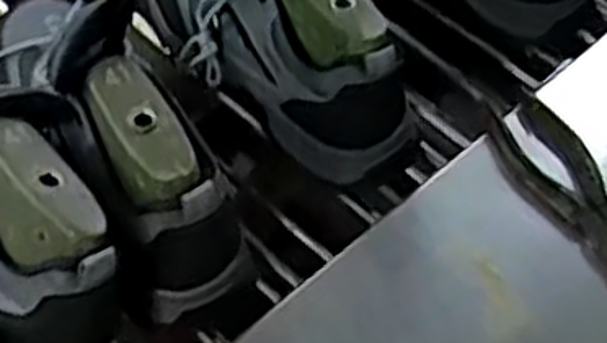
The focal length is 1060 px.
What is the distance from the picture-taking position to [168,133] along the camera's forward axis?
0.632 metres

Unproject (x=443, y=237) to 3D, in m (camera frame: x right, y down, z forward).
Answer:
(0.092, 0.043, 0.697)

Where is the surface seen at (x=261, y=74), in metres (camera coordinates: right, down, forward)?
(-0.030, -0.070, 0.763)

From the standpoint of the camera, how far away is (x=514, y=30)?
0.875m

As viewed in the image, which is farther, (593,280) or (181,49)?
(181,49)

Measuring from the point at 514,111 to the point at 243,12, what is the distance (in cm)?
20.6

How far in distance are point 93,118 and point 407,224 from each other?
213 mm

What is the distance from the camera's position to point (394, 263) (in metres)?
0.684

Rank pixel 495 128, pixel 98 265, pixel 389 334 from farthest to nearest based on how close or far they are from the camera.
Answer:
pixel 495 128 > pixel 389 334 > pixel 98 265

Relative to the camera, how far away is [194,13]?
793 mm

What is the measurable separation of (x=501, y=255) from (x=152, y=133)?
0.781ft

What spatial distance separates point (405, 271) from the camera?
68.3 cm

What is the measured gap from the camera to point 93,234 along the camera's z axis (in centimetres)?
59.8

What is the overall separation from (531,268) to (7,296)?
0.323m

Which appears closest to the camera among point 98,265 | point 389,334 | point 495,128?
point 98,265

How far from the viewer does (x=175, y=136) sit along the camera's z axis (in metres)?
0.631

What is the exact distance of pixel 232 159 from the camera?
1317mm

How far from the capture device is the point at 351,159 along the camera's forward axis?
0.750 m

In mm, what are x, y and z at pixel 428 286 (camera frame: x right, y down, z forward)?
(80, 74, 680)

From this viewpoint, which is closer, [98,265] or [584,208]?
[98,265]

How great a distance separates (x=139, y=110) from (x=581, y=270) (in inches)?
11.68

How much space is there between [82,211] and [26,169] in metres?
0.045

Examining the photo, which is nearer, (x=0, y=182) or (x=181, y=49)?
(x=0, y=182)
